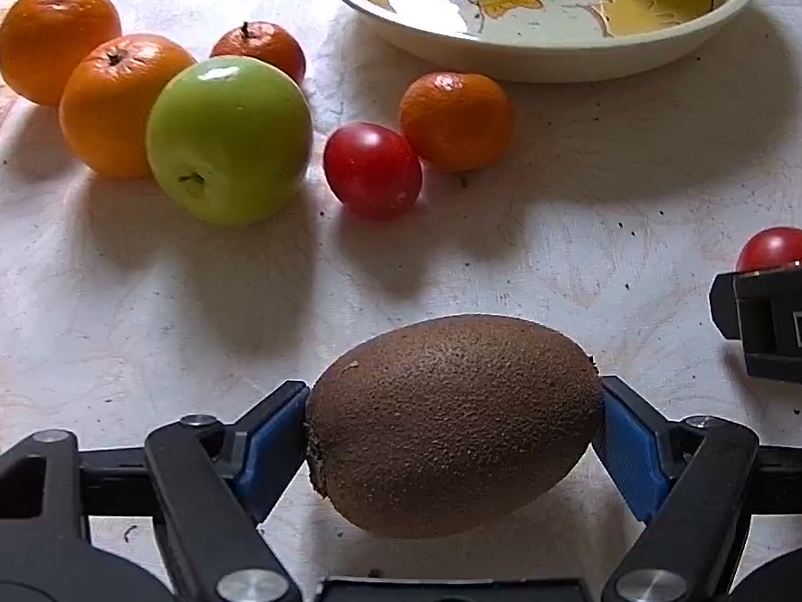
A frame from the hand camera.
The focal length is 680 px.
1. Suppose a robot must pull the cloth at x=644, y=174, not push it, so it ends up further off-centre in the image. Which side of the cloth at x=644, y=174 should the gripper hold, left or right?
A. right
B. left
A
2. If this photo were printed on thin paper and viewed from the front, which side would the cloth at x=644, y=174 be on, left or right?
A. right
B. left
A
